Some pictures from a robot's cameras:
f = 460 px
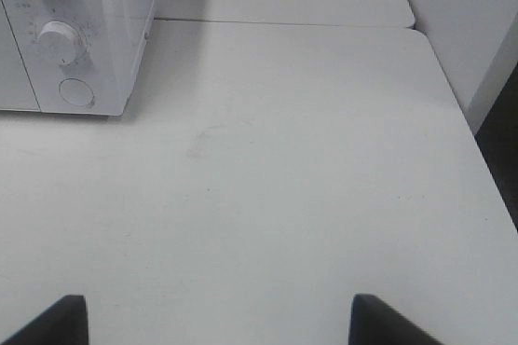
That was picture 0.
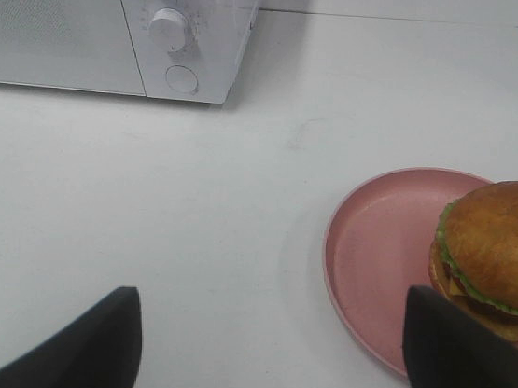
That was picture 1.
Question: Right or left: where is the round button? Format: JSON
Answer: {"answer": "left"}

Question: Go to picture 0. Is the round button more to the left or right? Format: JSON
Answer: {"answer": "left"}

